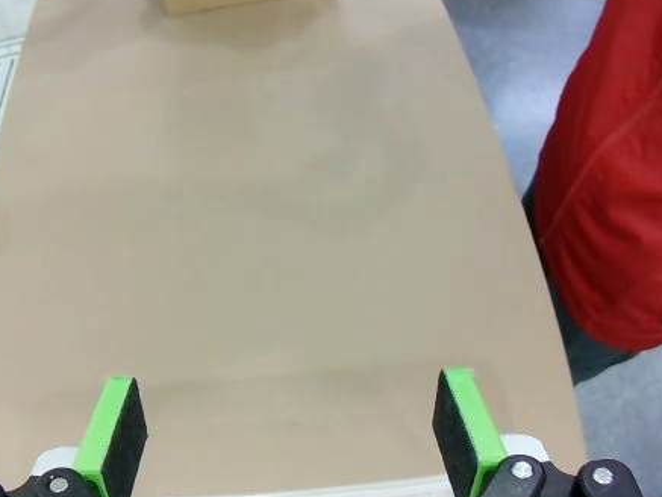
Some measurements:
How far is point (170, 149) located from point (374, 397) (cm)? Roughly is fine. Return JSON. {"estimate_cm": 34}
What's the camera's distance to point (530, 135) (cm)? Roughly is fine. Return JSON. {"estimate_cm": 174}
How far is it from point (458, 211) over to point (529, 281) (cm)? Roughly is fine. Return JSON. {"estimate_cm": 10}
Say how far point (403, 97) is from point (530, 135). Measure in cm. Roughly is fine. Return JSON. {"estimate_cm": 128}
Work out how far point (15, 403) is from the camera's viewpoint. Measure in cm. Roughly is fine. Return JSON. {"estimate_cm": 45}
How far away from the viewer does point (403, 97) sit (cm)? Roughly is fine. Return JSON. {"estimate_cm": 62}
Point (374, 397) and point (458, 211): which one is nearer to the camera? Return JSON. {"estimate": "point (374, 397)"}
